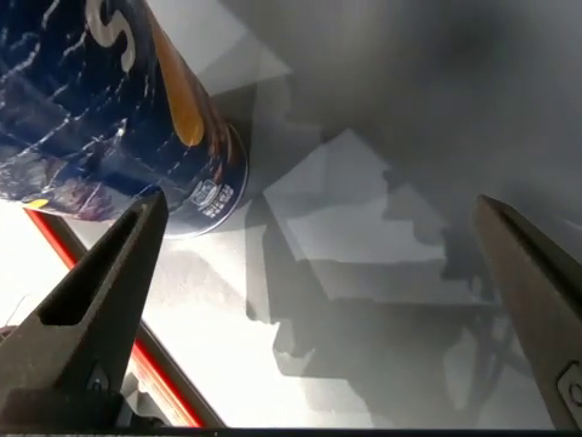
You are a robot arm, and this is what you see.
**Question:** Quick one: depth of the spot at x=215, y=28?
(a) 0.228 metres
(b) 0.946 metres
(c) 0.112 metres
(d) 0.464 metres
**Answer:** a

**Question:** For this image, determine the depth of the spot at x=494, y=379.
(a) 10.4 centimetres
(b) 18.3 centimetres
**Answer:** b

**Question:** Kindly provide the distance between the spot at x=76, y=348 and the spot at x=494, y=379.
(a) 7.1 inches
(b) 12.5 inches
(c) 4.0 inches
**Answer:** a

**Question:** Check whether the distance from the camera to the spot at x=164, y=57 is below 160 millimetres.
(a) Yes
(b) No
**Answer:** a

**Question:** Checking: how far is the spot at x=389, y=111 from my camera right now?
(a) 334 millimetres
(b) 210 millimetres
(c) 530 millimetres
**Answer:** b

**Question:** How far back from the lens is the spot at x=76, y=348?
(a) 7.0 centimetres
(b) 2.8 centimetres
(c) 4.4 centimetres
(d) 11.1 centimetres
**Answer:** a

